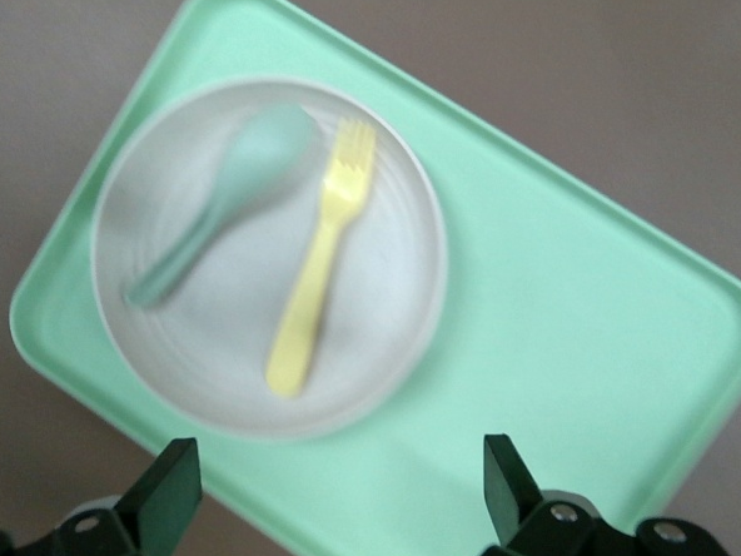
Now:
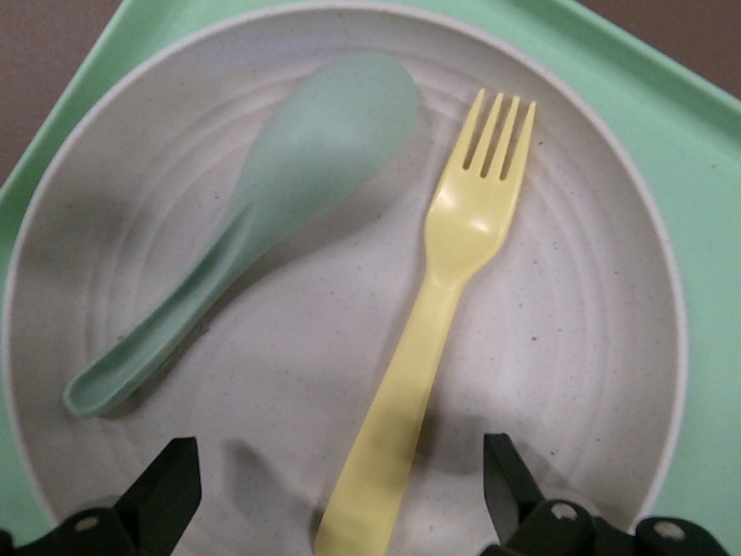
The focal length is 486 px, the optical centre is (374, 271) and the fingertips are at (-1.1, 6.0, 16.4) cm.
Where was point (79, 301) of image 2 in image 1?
[129, 244]
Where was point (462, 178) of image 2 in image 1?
[338, 169]
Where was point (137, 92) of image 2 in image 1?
[158, 126]
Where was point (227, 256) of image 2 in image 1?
[211, 216]
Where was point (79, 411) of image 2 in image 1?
[132, 304]
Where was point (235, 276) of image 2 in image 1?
[217, 229]
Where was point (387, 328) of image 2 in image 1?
[300, 253]
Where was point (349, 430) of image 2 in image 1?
[282, 311]
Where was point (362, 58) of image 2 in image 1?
[281, 105]
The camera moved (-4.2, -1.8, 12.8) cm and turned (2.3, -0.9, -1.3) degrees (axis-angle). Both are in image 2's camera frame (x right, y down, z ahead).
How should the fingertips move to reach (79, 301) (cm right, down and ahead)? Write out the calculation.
Match in image 1: (129, 244)
Lens distortion: small
Corrected for the turn = (129, 244) rotated by (-2.3, 0.9, 1.3) degrees = (139, 258)
Shift in x = 139 - 79 = 60 px
Pixels from centre = 139 - 374 = -235 px
Depth = (focal length * move right - pixels from centre * move ahead) / shift = (486 * (-4.2) - (-235) * 12.8) / 60 = (-2041.2 - (-3008)) / 60 = 966.8 / 60 = 16.1 cm
Right of the camera: about -9.9 cm
Down from the camera: about 1.0 cm
Offset = (right, down, depth) - fingertips = (-9.9, 1.0, 16.1) - (-1.1, 6.0, 16.4) = (-8.8, -5.0, -0.3) cm
Between the fingers? no
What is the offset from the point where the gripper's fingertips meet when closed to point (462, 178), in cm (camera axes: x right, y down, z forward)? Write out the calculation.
Match in image 1: (338, 169)
Lens distortion: small
Corrected for the turn = (338, 169) rotated by (-2.3, 0.9, 1.3) degrees = (348, 189)
Shift in x = 348 - 462 = -114 px
Pixels from centre = 348 - 374 = -26 px
Depth = (focal length * move right - pixels from centre * move ahead) / shift = (486 * (-4.2) - (-26) * 12.8) / (-114) = (-2041.2 - (-332.8)) / (-114) = -1708.4 / (-114) = 15.0 cm
Right of the camera = (x - centre x) * depth / focal length = (462 - 374) * 15.0 / 486 = 2.7 cm
Down from the camera = (y - centre y) * depth / focal length = (178 - 271) * 15.0 / 486 = -2.9 cm
Offset = (right, down, depth) - fingertips = (2.7, -2.9, 15.0) - (-1.1, 6.0, 16.4) = (3.8, -8.9, -1.4) cm
Between the fingers? no
